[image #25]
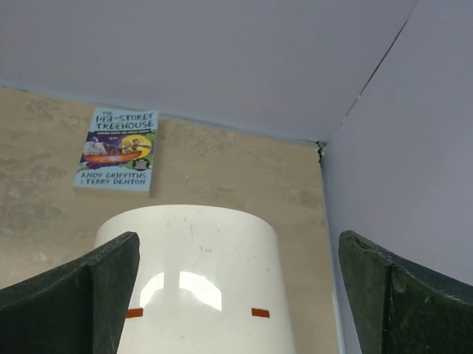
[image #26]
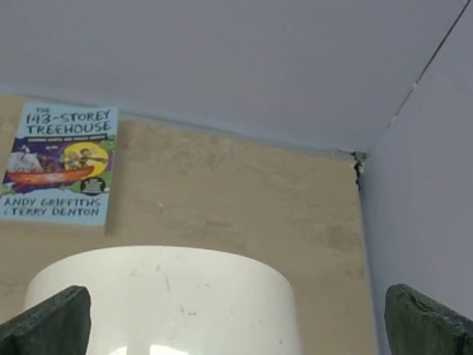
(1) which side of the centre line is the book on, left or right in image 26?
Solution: Left
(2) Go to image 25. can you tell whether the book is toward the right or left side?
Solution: Left
